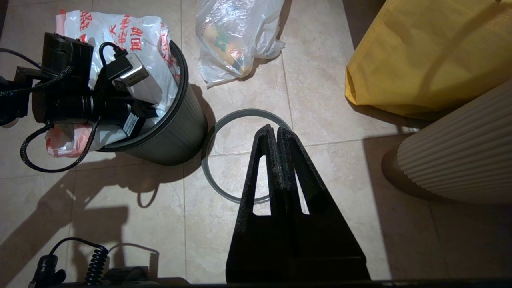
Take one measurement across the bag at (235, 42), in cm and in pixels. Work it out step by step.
Physical size ≈ 23.8 cm
Edge pixels: (199, 43), (283, 42)
Size in the image = √((283 - 199)² + (43 - 42)²) = 84 px
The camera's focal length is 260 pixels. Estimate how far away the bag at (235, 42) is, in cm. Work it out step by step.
Depth = focal length · physical size / size in the image = 260 · 23.8 / 84 = 73.7 cm
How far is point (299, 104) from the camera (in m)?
0.708
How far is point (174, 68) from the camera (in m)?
0.484
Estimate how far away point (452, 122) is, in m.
0.418
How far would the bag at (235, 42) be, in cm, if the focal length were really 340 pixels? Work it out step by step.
Depth = focal length · physical size / size in the image = 340 · 23.8 / 84 = 96.3 cm
